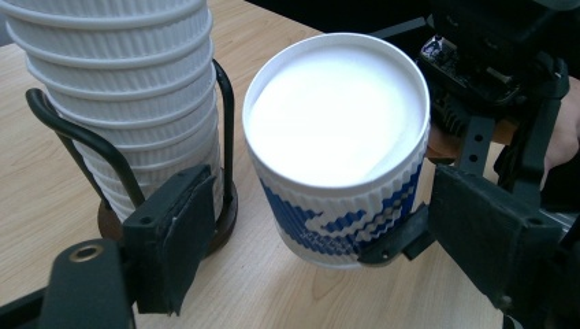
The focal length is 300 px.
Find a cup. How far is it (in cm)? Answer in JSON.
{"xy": [335, 115], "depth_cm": 10.3}
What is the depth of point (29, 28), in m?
0.102
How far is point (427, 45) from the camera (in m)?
0.147
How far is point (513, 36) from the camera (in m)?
0.101
